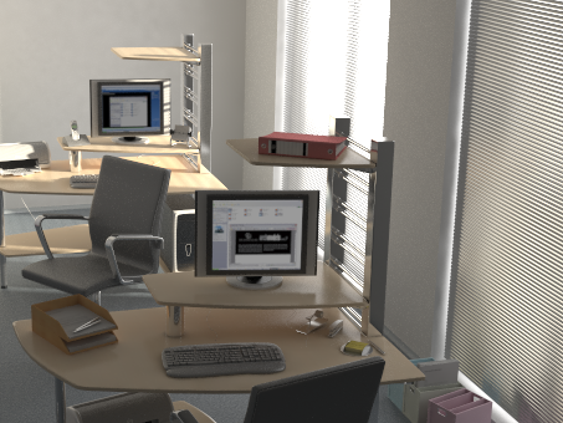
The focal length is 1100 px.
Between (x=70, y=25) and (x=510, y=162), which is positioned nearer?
(x=510, y=162)

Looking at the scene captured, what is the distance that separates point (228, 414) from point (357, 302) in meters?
1.27

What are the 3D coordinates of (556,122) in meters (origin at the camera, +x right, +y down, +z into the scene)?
(1.20, -0.39, 4.83)

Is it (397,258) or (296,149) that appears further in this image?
(397,258)

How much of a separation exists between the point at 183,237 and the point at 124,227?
0.95m

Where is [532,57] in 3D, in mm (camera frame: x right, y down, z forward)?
(1132, -692, 4967)

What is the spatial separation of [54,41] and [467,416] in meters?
4.76

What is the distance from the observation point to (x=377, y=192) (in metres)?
4.42

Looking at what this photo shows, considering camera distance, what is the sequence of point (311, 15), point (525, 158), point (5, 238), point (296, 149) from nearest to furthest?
point (296, 149) → point (525, 158) → point (5, 238) → point (311, 15)

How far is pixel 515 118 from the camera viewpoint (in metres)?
5.14

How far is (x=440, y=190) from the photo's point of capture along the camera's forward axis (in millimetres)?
5775

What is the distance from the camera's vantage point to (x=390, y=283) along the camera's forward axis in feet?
21.2

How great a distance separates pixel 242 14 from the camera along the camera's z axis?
29.1 ft

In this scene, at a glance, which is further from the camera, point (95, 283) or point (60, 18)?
point (60, 18)

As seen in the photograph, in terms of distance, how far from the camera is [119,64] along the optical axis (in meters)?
8.66

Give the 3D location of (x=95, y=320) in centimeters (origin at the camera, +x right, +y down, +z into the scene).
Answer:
(-76, 44, 448)

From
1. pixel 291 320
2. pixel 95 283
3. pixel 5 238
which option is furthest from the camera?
pixel 5 238

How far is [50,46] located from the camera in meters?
8.46

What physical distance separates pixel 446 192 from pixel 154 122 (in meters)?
2.27

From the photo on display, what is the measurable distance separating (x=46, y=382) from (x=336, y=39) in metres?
3.17

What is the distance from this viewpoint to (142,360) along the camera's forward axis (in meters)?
4.31

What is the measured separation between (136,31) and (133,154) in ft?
3.24

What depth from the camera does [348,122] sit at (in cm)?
481
